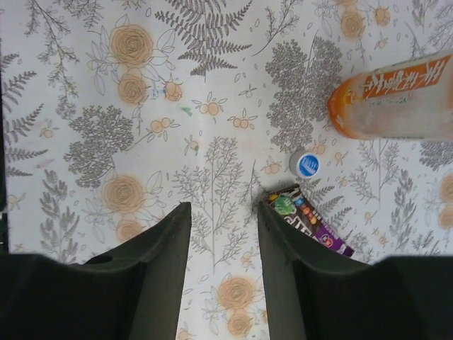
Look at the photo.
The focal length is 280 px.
After a horizontal flip (left swapped with right), which half of the image would the white cap at (x=304, y=163) be in, left or right?
(1) right
(2) left
Answer:
(2)
Which of the white cap at (x=304, y=163) or the bottle at (x=403, y=99) could a straight wire from the camera reach only using the longer length?
(1) the bottle
(2) the white cap
Answer:
(2)
After mirroring the image left-to-right, would the white cap at (x=304, y=163) sit to the left or right of the bottle at (x=403, y=99)?
(1) right
(2) left
Answer:
(1)
With only the camera's flash as light, would the bottle at (x=403, y=99) receive more flash light than the white cap at (x=304, y=163)?
(1) no
(2) yes
Answer:
(2)
Sideways bump of the bottle at (x=403, y=99) with the gripper: trailing edge is left or right, camera view?
(1) left
(2) right
Answer:
(1)
